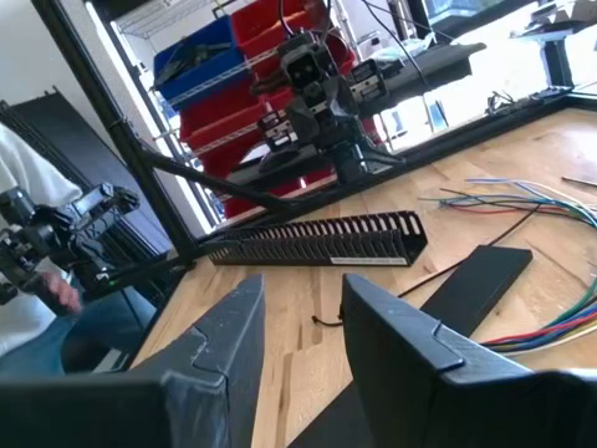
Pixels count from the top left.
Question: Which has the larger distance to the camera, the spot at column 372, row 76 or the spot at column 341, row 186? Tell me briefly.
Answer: It's the spot at column 341, row 186.

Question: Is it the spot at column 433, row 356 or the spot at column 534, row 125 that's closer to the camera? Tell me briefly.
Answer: Should be the spot at column 433, row 356.

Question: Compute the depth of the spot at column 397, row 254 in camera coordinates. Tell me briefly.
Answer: It's 46.9 cm away.

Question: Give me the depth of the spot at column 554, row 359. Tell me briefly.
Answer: Roughly 28.2 cm from the viewpoint.

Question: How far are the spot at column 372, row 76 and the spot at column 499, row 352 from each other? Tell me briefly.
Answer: 39.7 cm or so.

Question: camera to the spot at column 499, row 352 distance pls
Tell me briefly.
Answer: Its depth is about 30.5 cm.

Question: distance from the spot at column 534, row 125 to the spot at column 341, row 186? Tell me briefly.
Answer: Roughly 32.4 cm.

